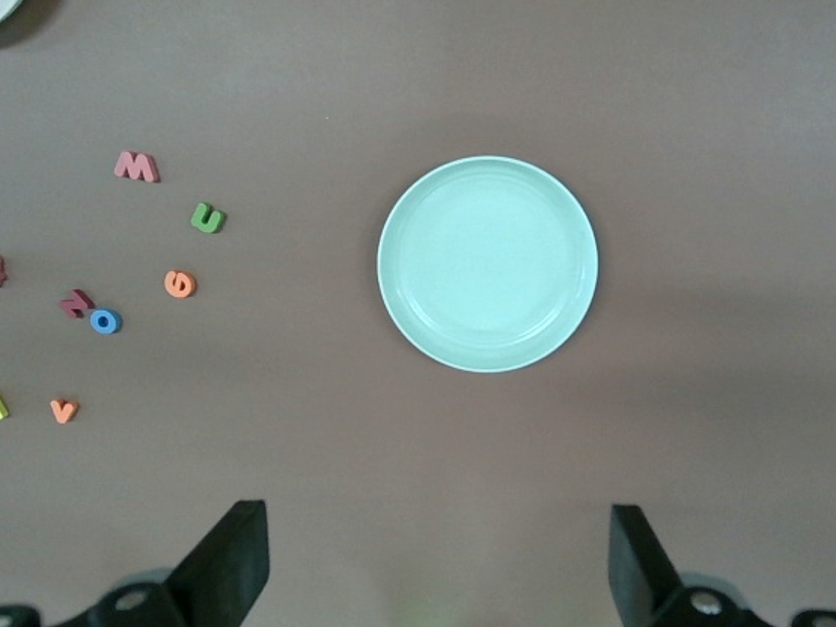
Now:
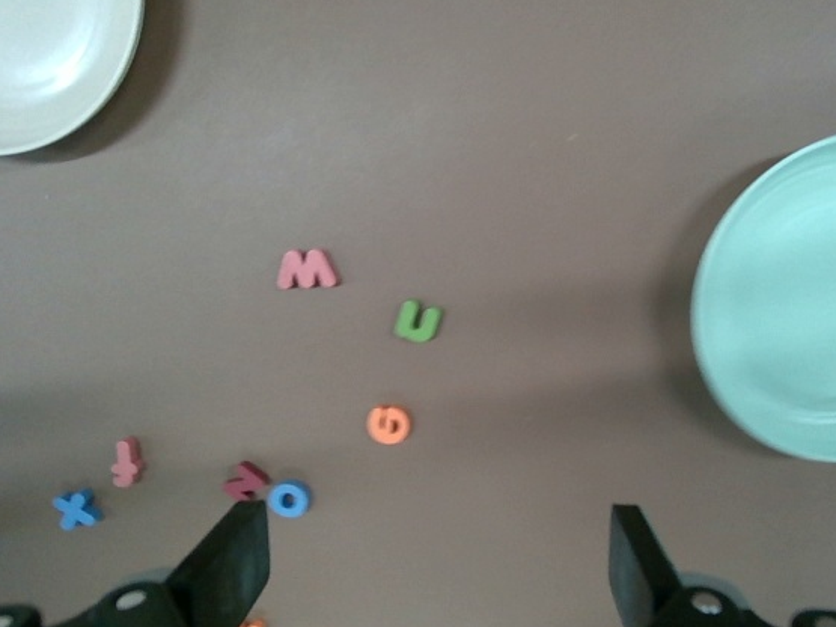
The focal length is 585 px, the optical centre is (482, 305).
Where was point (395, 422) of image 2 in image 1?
[183, 283]
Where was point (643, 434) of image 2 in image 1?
[349, 329]
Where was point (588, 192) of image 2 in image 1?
[332, 156]
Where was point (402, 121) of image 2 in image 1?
[215, 79]
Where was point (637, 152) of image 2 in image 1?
[369, 137]
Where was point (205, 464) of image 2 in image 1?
[49, 285]
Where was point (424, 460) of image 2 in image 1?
[200, 314]
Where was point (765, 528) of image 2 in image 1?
[423, 410]
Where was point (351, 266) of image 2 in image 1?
[168, 171]
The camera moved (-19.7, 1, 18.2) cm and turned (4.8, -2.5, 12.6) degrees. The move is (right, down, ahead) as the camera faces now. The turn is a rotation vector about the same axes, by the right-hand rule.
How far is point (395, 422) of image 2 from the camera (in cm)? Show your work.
Match in image 1: (183, 283)
Lens distortion: small
Without the rotation = (183, 283) rotated by (-4.8, 2.5, -12.6) degrees = (221, 394)
Parallax in x = 221 - 395 = -174 px
Pixels from centre = 221 - 482 = -261 px
Depth = (focal length * move right - pixels from centre * move ahead) / parallax = (585 * (-19.7) - (-261) * 18.2) / (-174) = (-11524.5 - (-4750.2)) / (-174) = -6774.3 / (-174) = 38.9 cm
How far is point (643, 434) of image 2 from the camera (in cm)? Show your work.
Match in image 1: (349, 329)
Lens distortion: small
Without the rotation = (349, 329) rotated by (-4.8, 2.5, -12.6) degrees = (388, 403)
Parallax in x = 388 - 643 = -255 px
Pixels from centre = 388 - 482 = -94 px
Depth = (focal length * move right - pixels from centre * move ahead) / parallax = (585 * (-19.7) - (-94) * 18.2) / (-255) = (-11524.5 - (-1710.8)) / (-255) = -9813.7 / (-255) = 38.5 cm
